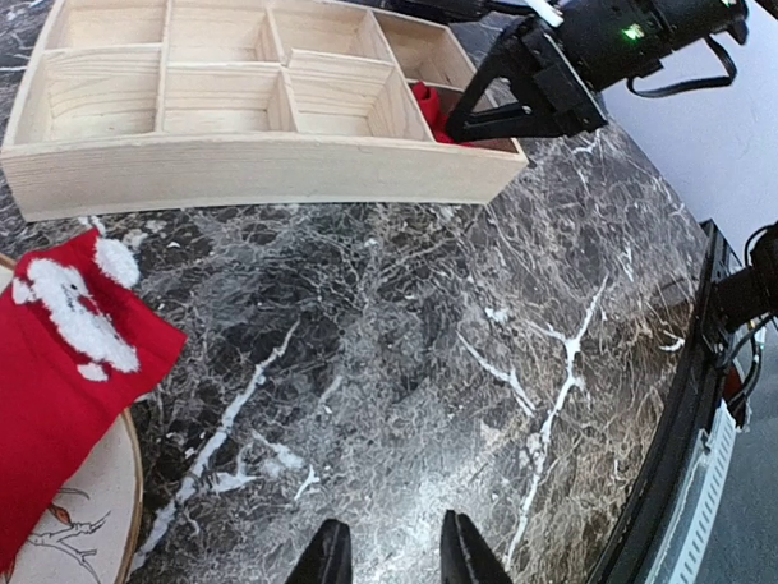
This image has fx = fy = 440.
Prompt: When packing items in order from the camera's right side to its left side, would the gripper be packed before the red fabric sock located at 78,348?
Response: Yes

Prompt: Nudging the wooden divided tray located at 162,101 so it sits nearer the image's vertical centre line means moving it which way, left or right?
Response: Right

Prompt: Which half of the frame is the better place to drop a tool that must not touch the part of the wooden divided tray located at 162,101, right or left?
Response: Right

